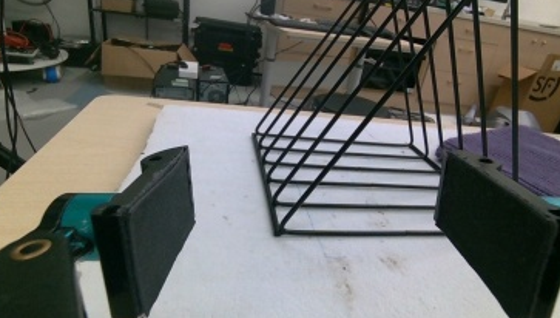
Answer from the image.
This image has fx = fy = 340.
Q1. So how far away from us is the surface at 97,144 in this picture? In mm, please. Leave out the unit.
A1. 331

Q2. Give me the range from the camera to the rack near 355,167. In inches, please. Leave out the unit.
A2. 12.8

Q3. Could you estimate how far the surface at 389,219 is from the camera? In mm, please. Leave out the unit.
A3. 256

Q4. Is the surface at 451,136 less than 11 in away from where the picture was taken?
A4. No.

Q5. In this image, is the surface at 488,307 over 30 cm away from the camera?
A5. No.

